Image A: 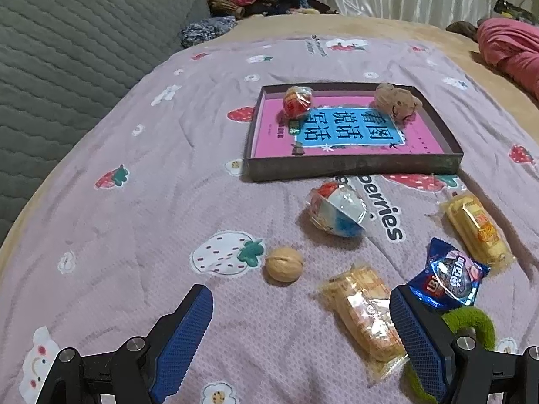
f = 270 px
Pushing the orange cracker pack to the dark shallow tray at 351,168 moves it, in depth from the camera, farther
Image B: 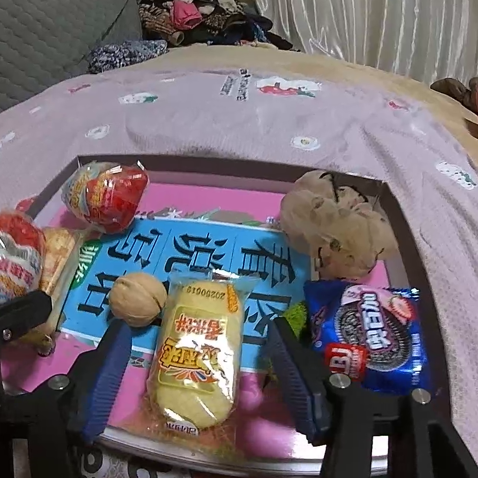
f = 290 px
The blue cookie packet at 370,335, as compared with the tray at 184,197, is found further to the right in the image.
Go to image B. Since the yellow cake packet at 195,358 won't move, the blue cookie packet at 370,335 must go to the left in the image to meet it.
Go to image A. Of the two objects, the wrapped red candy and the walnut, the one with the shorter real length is the walnut.
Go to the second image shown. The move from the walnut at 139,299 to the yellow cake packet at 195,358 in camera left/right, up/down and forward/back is 0.031 m to the right, 0.023 m down and 0.028 m back.
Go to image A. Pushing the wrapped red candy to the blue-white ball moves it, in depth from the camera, closer
